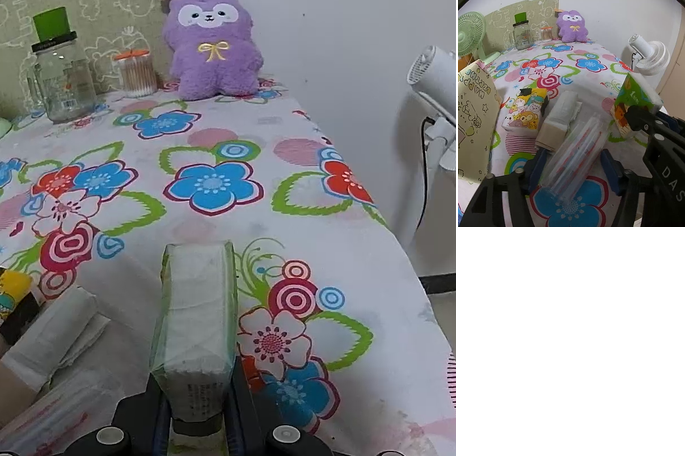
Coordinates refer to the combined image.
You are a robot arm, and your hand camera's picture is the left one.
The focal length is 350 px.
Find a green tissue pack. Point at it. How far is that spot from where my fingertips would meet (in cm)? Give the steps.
Where the fingertips would meet: pixel (197, 375), depth ~ 12.9 cm
Green tissue pack: pixel (197, 322), depth ~ 10.1 cm
Ahead = object depth - fingertip depth = 10.1 - 12.9 = -2.8 cm
Right of the fingertips ~ 0.0 cm
Down from the fingertips ~ -2.4 cm
Distance = sqrt(ahead**2 + right**2 + down**2) = sqrt((-2.8)**2 + 0.0**2 + (-2.4)**2) = 3.7 cm
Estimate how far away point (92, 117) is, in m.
0.48
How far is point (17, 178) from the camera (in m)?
0.36
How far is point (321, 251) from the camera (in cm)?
21.4
